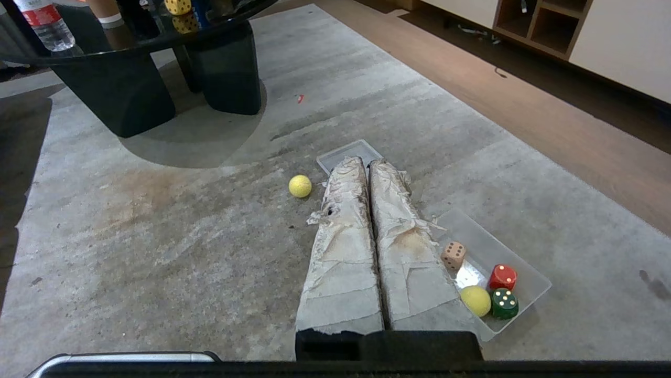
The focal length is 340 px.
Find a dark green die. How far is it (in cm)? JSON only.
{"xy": [505, 304], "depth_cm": 67.6}
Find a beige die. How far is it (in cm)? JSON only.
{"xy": [453, 255], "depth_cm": 76.8}
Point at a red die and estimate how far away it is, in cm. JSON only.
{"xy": [502, 276], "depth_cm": 71.9}
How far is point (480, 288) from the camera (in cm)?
70.3
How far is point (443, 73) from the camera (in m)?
1.44
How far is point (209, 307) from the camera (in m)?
0.78
